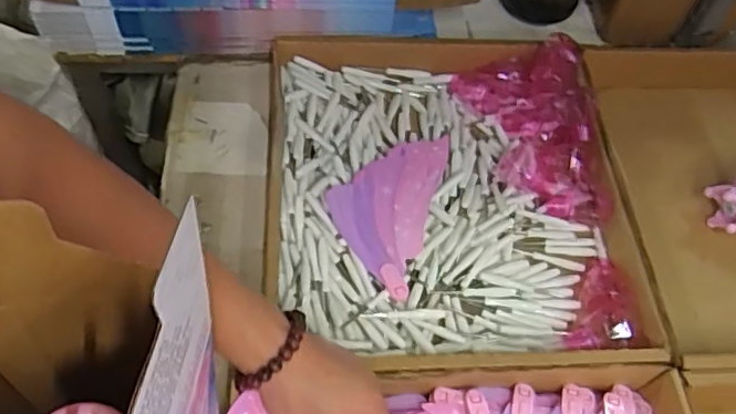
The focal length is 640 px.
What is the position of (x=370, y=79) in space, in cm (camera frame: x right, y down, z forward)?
(0.3, -14.8, 74.1)

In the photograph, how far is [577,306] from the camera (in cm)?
61.0

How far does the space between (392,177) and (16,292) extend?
0.453 metres

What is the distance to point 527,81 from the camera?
0.707 m

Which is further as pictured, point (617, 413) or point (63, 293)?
point (617, 413)

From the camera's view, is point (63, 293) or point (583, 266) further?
point (583, 266)

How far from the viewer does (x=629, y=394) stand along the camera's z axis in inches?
21.58

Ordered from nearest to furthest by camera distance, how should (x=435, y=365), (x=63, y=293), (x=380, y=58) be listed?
(x=63, y=293) → (x=435, y=365) → (x=380, y=58)

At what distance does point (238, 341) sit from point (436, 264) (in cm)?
25.8

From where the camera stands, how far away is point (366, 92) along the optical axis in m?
0.732

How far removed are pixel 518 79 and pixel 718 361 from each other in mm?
350

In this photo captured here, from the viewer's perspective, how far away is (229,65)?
75.6cm

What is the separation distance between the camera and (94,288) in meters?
0.222

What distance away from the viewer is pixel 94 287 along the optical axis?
0.221m

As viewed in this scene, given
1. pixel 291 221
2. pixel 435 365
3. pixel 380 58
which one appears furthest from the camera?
pixel 380 58

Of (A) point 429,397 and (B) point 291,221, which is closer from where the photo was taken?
(A) point 429,397

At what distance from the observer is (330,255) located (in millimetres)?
604

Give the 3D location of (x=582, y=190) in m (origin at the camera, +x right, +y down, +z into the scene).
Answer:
(0.228, -0.017, 0.679)

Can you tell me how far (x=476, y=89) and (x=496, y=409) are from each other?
0.369 m

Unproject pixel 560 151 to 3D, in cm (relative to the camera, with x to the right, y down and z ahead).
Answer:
(21.0, -6.1, 69.6)

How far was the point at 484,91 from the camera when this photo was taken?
0.735 metres

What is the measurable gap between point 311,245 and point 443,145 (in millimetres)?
181

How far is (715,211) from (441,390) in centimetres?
36.8
